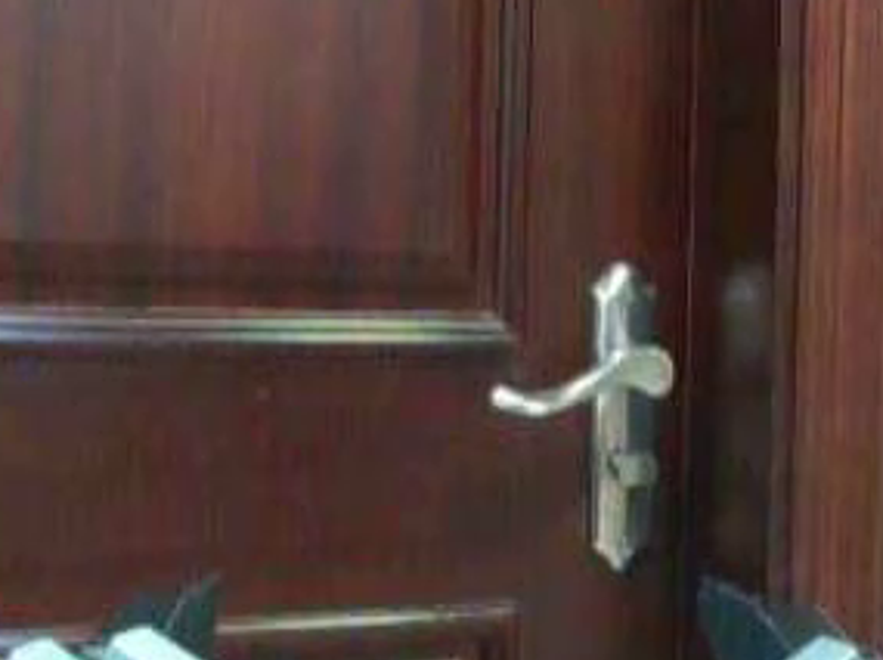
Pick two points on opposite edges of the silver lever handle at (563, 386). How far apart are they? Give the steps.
Real size ≈ 11.2 cm
Edge pixels: (490, 399), (673, 367)
Apparent size = √((673 − 490)² + (399 − 367)²) = 186 px
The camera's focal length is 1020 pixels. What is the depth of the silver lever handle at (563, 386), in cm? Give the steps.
Distance = focal length × real size / apparent size = 1020 × 11.2 / 186 = 61.4 cm
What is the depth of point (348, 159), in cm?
61.4
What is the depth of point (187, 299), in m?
0.593
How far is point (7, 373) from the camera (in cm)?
56.9
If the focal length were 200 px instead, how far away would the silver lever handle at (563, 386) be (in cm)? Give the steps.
Distance = focal length × real size / apparent size = 200 × 11.2 / 186 = 12.0 cm
